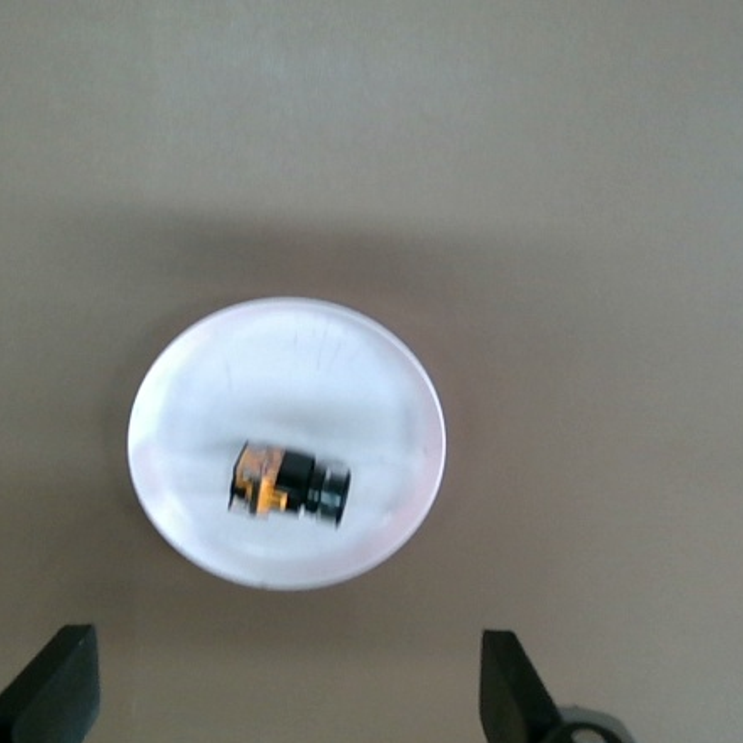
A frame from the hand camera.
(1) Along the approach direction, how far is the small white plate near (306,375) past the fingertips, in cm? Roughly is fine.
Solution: 23
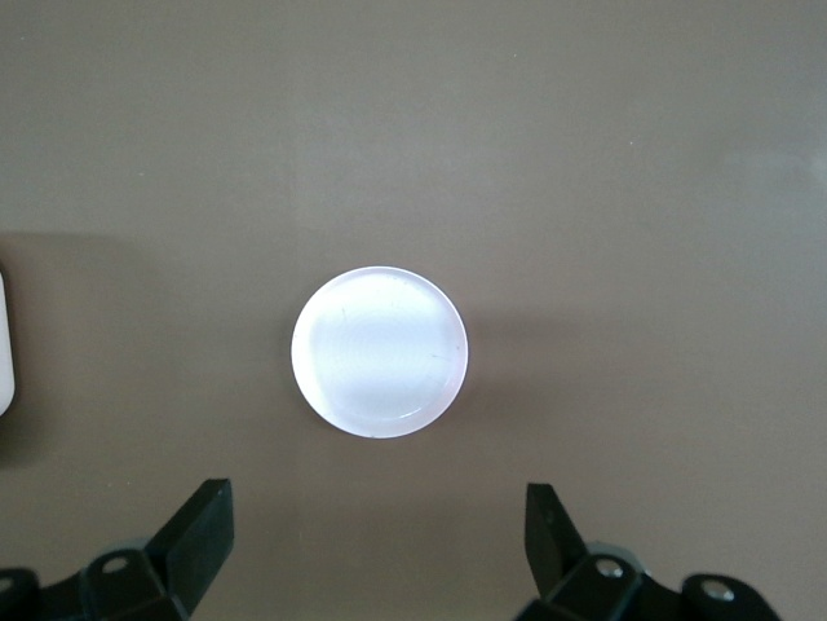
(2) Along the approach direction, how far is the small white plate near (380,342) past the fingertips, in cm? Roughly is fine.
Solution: 38
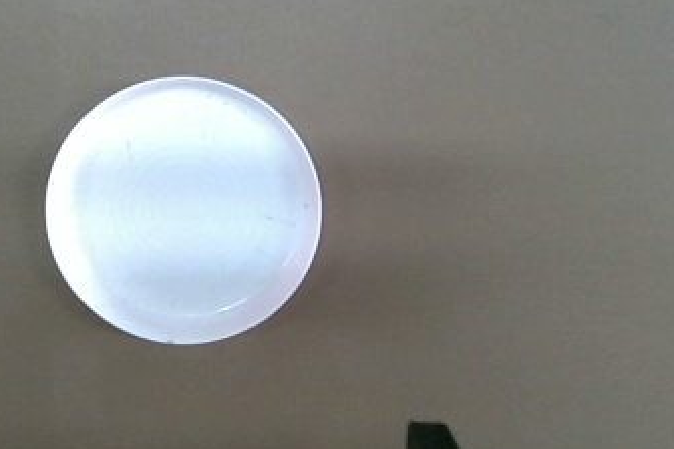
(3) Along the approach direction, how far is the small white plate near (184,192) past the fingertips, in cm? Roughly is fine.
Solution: 38
